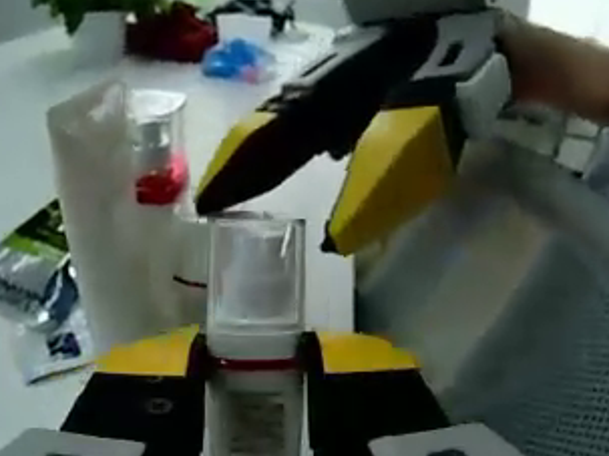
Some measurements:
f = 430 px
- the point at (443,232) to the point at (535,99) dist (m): 0.116
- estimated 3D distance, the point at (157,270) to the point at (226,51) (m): 0.713
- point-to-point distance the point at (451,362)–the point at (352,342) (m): 0.180
